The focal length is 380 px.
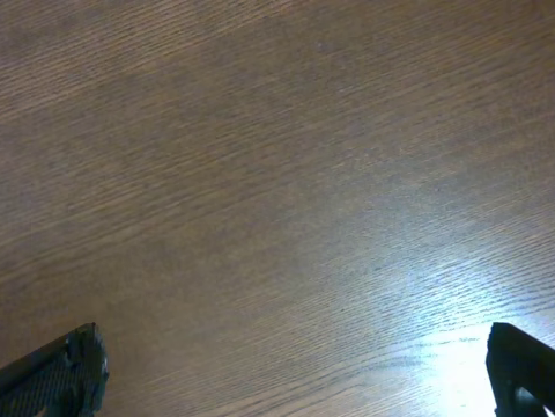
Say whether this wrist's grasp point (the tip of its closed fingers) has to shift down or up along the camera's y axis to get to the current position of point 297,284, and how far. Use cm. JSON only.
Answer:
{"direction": "down", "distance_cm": 2.1}

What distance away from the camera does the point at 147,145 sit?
0.252m

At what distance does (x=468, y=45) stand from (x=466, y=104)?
4.0cm

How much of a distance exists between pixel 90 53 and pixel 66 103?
0.117 feet

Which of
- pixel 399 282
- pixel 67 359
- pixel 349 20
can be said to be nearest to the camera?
pixel 67 359

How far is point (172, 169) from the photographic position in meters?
0.255

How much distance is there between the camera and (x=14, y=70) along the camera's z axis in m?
0.240

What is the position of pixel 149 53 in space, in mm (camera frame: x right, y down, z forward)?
(-82, -100, 243)

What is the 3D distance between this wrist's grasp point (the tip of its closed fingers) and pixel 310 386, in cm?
21.9

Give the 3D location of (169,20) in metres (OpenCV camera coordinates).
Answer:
(-0.069, -0.120, 0.240)

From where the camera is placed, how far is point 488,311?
28.6 cm

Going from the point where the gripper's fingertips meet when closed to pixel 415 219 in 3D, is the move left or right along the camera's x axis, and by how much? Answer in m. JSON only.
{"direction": "right", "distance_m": 0.099}

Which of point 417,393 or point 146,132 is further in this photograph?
point 417,393

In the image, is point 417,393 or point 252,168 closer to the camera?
point 252,168

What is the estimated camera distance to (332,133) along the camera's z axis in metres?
0.257

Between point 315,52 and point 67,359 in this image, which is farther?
point 315,52

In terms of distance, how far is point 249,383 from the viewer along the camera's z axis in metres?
0.285

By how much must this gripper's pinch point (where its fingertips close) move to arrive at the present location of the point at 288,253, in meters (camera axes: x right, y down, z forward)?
(0.006, -0.003, 0.174)

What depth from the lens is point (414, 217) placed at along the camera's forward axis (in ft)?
0.887

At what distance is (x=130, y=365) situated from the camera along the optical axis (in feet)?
0.907

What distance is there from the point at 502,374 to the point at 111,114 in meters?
0.250

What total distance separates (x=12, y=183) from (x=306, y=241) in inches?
7.95

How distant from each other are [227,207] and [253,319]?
85 mm

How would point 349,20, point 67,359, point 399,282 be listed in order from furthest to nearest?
1. point 399,282
2. point 349,20
3. point 67,359

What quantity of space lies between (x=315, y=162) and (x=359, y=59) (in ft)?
0.246

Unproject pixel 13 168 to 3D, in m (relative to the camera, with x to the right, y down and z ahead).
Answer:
(-0.174, -0.026, 0.250)

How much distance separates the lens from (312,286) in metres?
0.275
